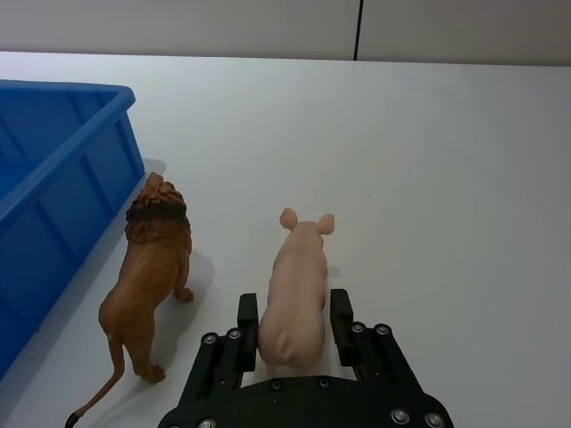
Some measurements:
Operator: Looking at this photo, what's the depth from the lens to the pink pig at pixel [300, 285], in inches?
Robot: 6.5 inches
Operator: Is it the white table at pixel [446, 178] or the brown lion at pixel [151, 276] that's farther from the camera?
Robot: The white table
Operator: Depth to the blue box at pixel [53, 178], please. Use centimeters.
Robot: 19.3 centimeters
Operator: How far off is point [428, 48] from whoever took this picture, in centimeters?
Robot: 46.7 centimeters
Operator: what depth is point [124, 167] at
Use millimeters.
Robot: 274 millimeters
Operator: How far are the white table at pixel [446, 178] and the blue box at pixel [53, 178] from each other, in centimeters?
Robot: 28.6 centimeters
